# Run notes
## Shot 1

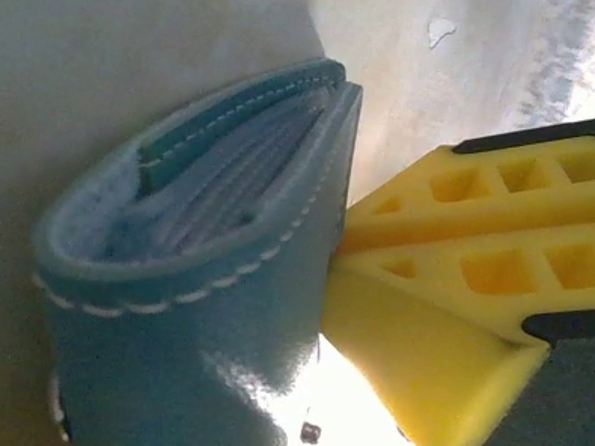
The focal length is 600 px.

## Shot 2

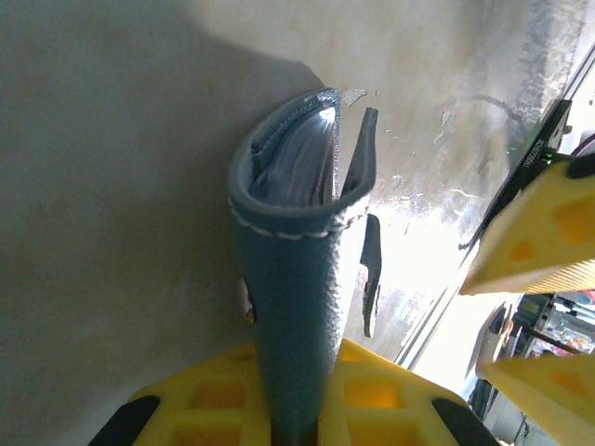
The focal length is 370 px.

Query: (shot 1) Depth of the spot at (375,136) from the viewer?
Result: Around 13.6 cm.
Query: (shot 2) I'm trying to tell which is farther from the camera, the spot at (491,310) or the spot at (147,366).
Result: I'd go with the spot at (491,310).
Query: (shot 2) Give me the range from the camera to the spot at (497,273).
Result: The spot at (497,273) sits about 9.0 cm away.
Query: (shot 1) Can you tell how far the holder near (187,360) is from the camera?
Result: Approximately 4.8 cm.
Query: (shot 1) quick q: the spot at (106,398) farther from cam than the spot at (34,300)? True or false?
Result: false
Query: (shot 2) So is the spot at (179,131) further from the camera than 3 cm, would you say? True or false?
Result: true
